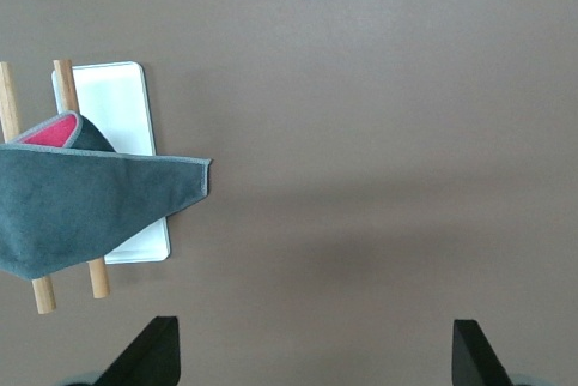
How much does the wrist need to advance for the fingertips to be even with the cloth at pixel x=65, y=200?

About 28cm along the axis.

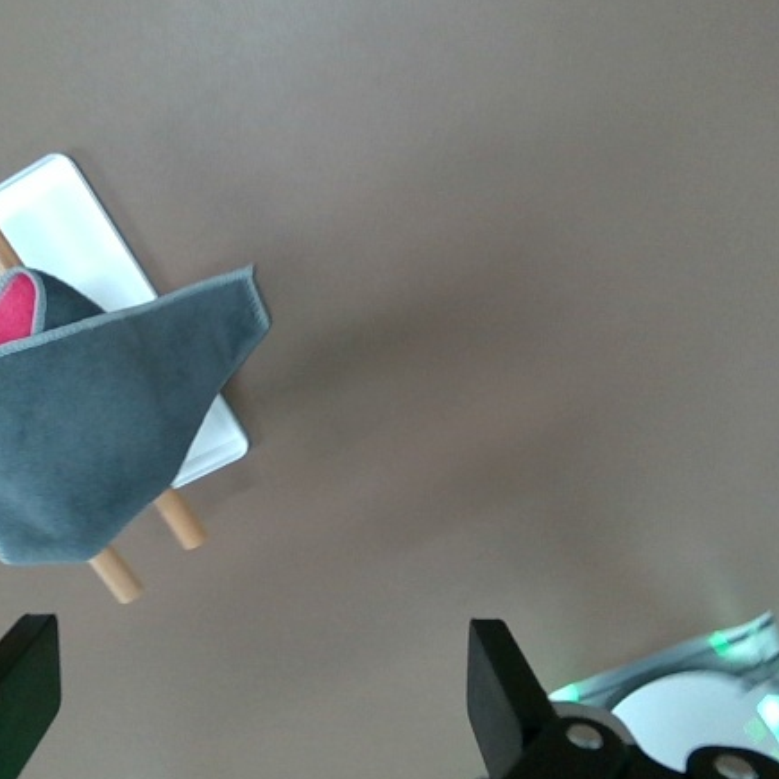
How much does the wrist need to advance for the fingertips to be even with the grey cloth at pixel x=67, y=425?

About 21cm along the axis.

